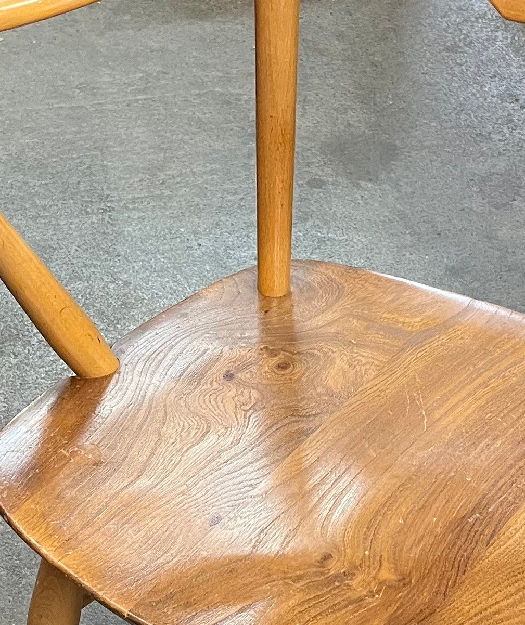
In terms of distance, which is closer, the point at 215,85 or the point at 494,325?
the point at 494,325

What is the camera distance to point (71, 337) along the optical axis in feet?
3.18

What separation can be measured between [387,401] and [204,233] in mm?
944

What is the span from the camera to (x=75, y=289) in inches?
70.9

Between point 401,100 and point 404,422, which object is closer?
point 404,422

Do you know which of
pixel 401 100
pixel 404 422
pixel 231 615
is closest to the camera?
pixel 231 615

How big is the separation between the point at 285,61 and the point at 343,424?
27cm

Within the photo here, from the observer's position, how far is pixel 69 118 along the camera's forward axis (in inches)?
84.4

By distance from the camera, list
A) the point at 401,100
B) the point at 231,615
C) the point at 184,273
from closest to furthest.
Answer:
the point at 231,615 → the point at 184,273 → the point at 401,100

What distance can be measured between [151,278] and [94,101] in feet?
1.56

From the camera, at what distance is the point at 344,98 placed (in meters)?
2.16

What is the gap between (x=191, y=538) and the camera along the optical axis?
872 millimetres

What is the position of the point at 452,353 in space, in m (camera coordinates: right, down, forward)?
(0.14, 0.03, 1.02)

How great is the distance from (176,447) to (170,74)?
4.55 feet

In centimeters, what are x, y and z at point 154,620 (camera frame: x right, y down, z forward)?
(-7, 19, 82)

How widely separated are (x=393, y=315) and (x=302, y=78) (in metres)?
1.22

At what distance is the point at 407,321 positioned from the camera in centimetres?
106

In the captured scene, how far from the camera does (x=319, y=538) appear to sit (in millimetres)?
872

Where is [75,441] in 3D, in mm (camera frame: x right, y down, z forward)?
(-128, 89, 940)

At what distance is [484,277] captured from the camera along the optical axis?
1795 mm

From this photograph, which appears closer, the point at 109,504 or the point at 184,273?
the point at 109,504

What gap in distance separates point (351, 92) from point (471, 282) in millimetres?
508

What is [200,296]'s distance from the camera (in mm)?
1091
